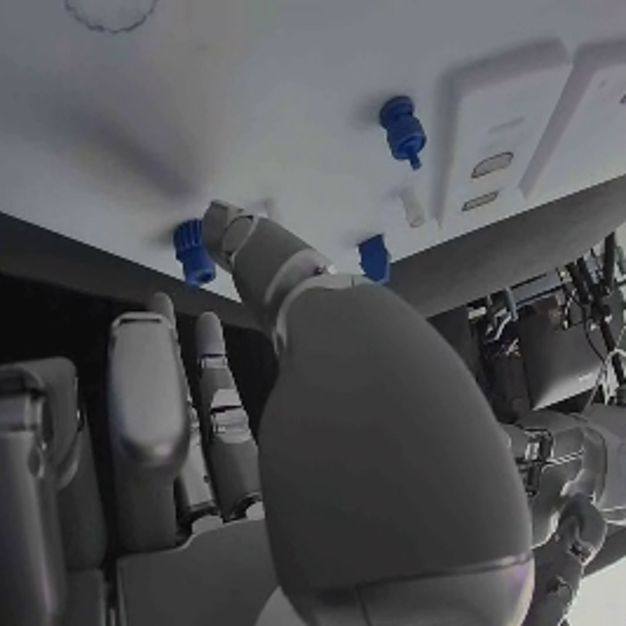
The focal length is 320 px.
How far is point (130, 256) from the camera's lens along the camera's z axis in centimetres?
13.9

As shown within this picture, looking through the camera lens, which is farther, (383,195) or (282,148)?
(383,195)

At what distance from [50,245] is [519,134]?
0.704 feet

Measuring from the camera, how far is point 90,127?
0.072m

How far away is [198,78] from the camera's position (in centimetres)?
7.5

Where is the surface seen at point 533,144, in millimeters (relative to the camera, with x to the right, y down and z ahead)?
(111, -67, 130)

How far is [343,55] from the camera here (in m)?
0.082

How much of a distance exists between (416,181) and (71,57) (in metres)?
0.153

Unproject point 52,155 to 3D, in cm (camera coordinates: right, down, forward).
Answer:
(-8.0, -4.1, 7.3)

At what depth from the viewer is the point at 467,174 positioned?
148 millimetres

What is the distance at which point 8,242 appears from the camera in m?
0.092

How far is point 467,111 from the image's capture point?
0.106 m

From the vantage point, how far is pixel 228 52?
71 millimetres

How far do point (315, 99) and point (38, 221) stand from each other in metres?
0.111

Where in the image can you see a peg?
(195, 256)

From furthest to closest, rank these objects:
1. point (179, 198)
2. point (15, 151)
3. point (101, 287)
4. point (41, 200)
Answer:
point (101, 287)
point (179, 198)
point (41, 200)
point (15, 151)

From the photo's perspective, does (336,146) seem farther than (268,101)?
Yes

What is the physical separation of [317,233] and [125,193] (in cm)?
10.8
